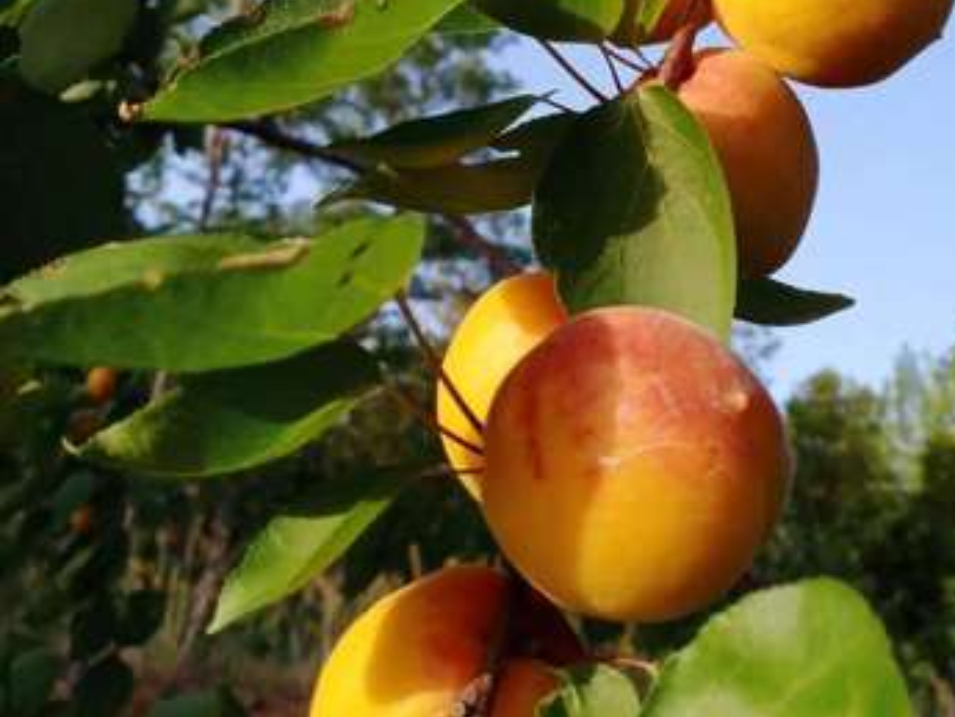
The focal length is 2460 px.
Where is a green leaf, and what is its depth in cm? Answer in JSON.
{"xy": [314, 40], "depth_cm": 38.0}
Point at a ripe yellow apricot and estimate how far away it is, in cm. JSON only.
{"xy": [632, 466], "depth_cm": 36.0}
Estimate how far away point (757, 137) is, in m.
0.426
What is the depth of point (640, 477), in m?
0.359
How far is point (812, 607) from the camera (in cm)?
32.2
